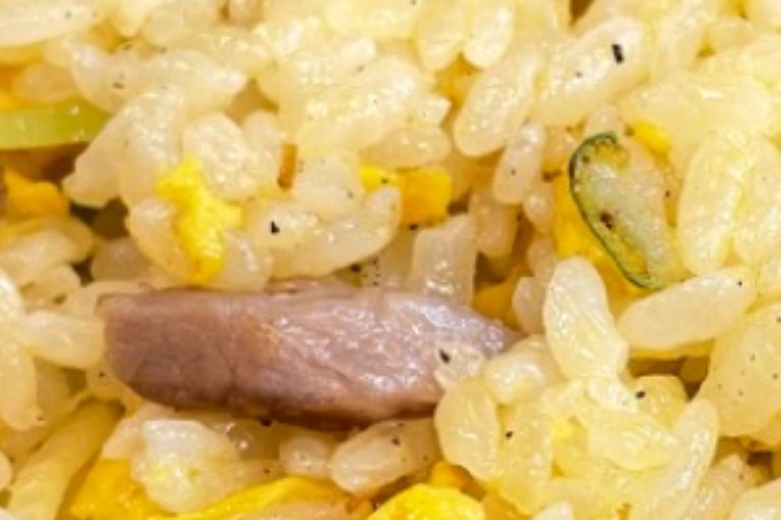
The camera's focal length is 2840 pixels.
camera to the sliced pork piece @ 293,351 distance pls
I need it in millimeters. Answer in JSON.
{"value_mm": 189}

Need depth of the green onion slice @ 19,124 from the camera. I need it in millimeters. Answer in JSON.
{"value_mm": 208}

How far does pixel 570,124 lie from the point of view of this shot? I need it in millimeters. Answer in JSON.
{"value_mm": 205}

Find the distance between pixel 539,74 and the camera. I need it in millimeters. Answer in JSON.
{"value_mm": 206}

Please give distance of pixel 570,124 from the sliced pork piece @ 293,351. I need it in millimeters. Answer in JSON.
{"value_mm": 28}

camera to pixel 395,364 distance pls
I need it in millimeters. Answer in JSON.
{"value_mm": 191}

